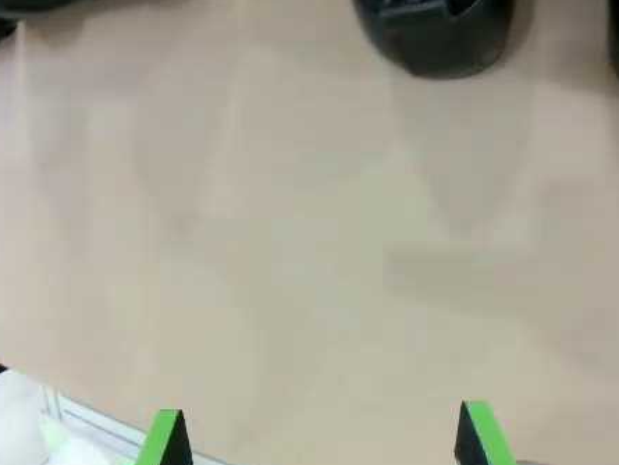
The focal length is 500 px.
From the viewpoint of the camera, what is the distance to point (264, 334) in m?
0.328

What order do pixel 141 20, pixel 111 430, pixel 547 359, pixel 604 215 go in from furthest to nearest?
1. pixel 111 430
2. pixel 141 20
3. pixel 547 359
4. pixel 604 215

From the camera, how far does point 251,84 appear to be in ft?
0.962

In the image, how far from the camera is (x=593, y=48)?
0.694ft

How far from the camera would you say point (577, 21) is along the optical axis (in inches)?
8.32

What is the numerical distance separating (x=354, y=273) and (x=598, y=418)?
0.171 m

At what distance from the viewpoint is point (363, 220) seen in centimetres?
28.3

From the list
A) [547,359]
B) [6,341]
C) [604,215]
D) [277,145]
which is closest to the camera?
[604,215]

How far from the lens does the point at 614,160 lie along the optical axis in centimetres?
21.9

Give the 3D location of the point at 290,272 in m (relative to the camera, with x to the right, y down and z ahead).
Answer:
(-0.012, 0.024, 0.310)

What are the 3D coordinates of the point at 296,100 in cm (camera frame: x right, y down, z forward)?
(-0.7, -7.6, 28.4)

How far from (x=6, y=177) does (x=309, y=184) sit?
314 millimetres

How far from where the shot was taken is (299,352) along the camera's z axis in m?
0.320

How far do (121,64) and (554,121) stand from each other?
0.926ft

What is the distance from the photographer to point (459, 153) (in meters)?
0.253

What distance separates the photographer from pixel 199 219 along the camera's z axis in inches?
12.97

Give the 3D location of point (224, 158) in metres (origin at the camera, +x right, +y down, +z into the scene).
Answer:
(-0.053, -0.047, 0.312)

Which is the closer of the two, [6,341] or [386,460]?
[386,460]

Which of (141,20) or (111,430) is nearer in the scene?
(141,20)

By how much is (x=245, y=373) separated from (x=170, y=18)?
0.816 ft

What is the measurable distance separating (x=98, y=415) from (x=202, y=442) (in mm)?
371

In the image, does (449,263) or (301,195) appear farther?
(301,195)
